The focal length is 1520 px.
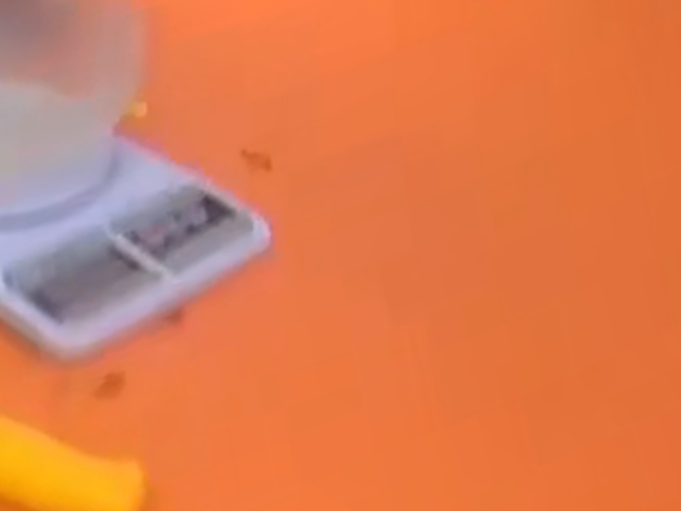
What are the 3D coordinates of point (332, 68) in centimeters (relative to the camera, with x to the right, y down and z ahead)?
(-0.5, -10.8, 88.2)

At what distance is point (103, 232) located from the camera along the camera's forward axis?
2.292 ft

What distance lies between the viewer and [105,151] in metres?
0.740

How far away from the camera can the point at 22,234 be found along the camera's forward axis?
2.246ft

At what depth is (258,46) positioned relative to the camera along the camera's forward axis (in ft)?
2.978

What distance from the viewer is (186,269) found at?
688mm

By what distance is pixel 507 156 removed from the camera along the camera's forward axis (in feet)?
2.590

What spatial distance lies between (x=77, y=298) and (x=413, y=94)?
10.67 inches

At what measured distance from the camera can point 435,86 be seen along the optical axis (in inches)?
33.24

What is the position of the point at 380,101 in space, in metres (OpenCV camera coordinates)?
(0.023, -0.086, 0.853)

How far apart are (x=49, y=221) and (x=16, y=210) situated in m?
0.016

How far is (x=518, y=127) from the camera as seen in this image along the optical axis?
795mm

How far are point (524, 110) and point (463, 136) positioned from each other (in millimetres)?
35

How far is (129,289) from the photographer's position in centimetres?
65.8

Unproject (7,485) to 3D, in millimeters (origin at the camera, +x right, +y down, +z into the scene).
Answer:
(-123, 85, 557)
